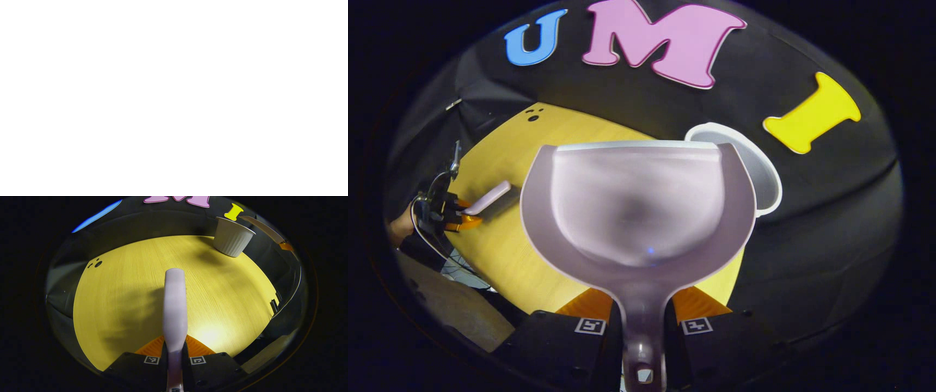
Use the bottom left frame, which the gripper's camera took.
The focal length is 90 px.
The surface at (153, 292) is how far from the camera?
21.6 centimetres.

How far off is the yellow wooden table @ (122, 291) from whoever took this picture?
21.4 centimetres.

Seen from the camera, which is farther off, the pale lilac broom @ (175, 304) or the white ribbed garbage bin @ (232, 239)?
The white ribbed garbage bin.

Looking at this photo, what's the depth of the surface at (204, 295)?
21.7 centimetres.

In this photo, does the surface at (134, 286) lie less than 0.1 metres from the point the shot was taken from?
No.

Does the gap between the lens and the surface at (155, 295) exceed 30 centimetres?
No.

